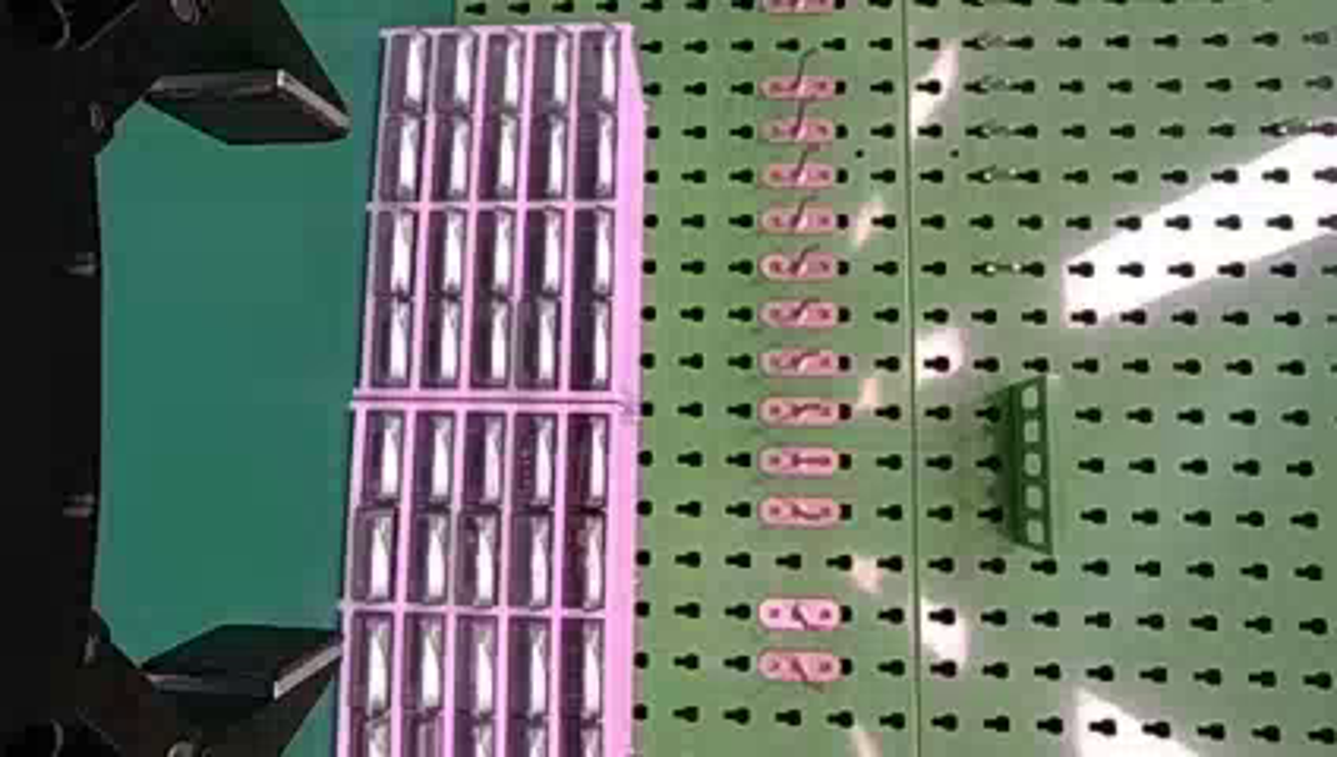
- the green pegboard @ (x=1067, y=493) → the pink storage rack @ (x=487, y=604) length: 502 millimeters
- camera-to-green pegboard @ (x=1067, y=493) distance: 596 millimeters
